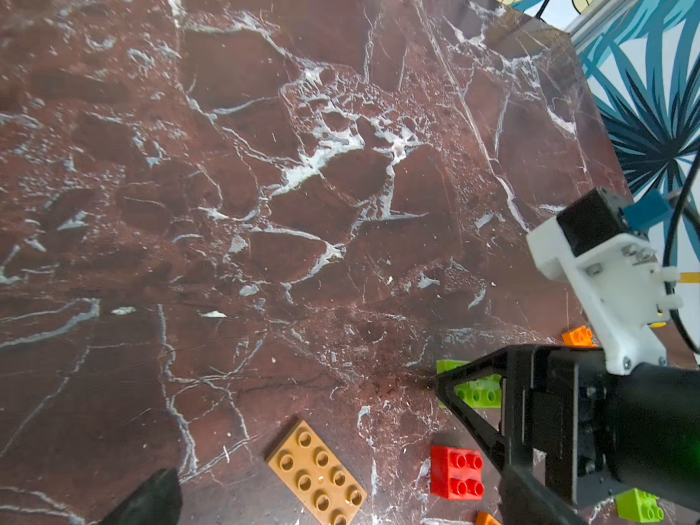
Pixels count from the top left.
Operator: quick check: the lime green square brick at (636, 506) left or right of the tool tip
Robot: right
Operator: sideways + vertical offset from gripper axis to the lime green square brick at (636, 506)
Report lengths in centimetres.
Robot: right 28.6; down 22.3
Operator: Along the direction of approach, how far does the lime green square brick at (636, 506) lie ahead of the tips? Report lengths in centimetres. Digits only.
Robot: 13.4
